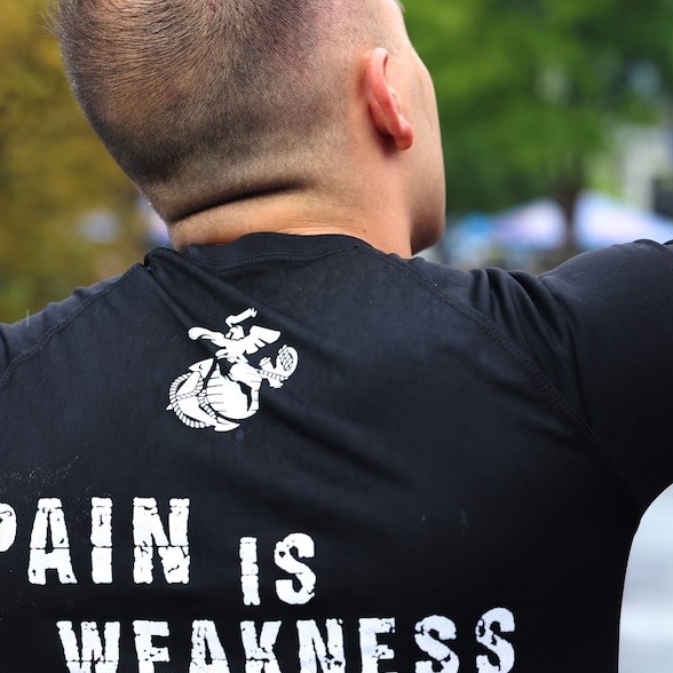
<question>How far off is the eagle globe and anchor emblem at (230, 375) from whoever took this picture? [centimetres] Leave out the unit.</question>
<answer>125.3</answer>
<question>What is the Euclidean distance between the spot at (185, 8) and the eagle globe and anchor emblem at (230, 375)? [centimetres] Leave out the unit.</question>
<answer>21.8</answer>
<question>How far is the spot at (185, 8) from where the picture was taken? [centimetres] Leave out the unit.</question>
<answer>126.7</answer>
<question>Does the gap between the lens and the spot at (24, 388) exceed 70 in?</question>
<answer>no</answer>
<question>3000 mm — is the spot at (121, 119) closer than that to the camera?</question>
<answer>yes</answer>
